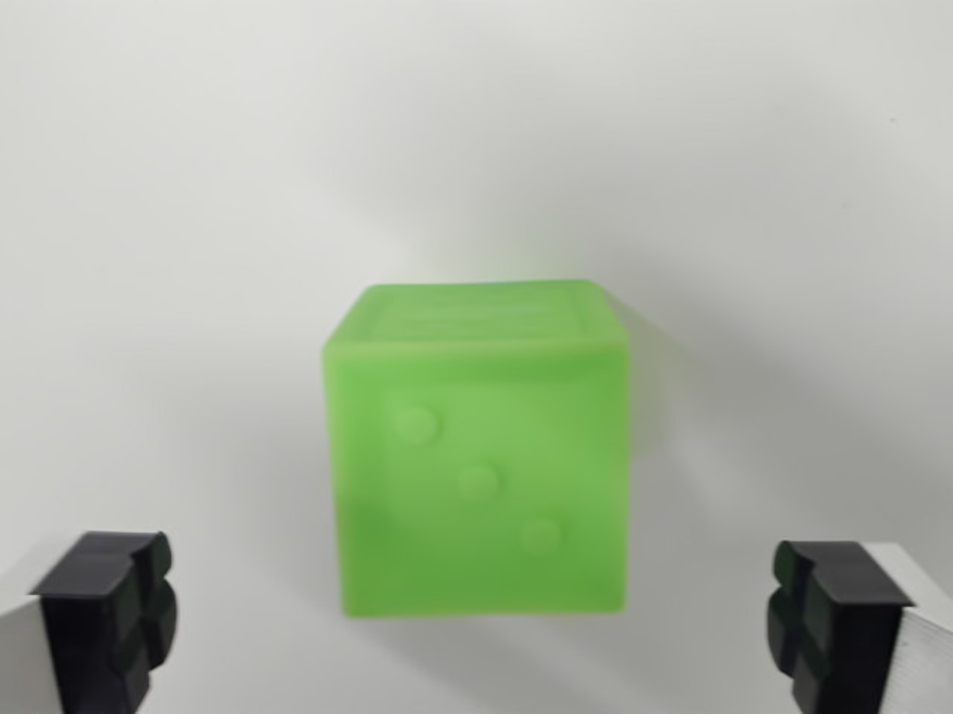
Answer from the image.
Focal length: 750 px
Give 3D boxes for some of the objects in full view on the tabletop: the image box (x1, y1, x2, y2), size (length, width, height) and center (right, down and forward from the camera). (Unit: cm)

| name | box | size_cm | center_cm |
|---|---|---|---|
| green cube | [323, 281, 630, 616] | [5.3, 5.1, 5.3] | [0.1, 1.4, 15.6] |

